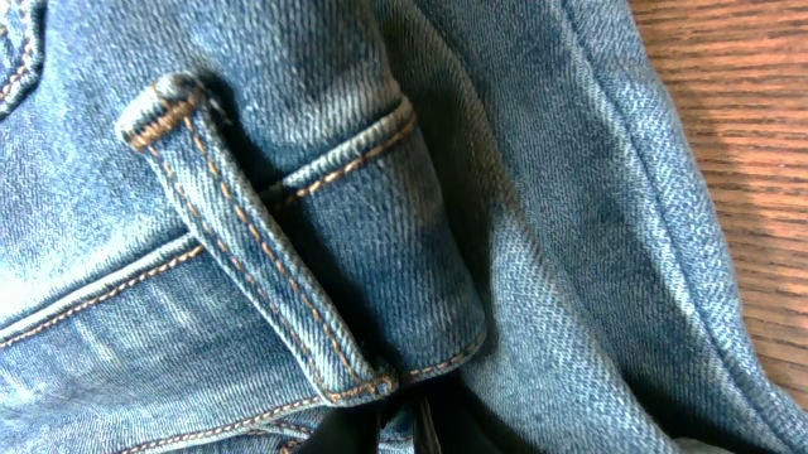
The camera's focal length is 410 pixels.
In gripper coordinates, the vertical delta from the gripper's pointing axis to the jeans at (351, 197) is 1.8 inches up.
